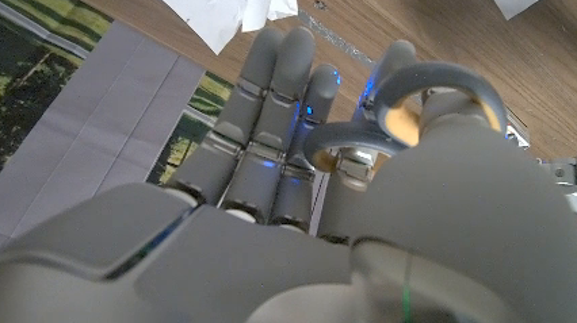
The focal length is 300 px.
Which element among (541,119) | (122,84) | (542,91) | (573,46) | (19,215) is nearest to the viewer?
(573,46)

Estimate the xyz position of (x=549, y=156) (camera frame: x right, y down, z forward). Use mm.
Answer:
(418, -8, 424)

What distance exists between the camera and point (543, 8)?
237 mm

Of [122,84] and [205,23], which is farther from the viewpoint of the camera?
[122,84]

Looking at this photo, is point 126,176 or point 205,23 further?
point 126,176

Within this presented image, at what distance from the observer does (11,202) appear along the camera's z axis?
46.5 cm

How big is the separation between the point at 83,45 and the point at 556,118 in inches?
27.39

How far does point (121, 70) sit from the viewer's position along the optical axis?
53.3 centimetres

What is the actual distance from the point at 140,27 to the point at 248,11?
1.184 ft

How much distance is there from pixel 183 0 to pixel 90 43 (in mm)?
225

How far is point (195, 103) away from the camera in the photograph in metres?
0.569

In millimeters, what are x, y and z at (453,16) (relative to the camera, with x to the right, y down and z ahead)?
(168, -137, 282)

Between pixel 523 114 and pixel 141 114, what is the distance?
57.9cm

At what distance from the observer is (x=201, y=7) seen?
391 mm

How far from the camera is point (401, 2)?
0.291 meters

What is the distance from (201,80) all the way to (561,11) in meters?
0.526

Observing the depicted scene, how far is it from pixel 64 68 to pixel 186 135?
0.611 feet

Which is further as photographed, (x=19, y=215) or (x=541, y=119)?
(x=19, y=215)

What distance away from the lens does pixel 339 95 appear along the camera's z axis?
0.493 metres

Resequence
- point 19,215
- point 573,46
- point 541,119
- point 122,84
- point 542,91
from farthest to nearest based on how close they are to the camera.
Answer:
point 122,84 > point 19,215 > point 541,119 > point 542,91 > point 573,46

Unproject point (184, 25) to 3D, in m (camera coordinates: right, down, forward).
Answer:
(-0.151, -0.190, 0.478)

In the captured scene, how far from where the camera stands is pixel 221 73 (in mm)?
577

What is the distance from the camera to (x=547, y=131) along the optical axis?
14.84 inches
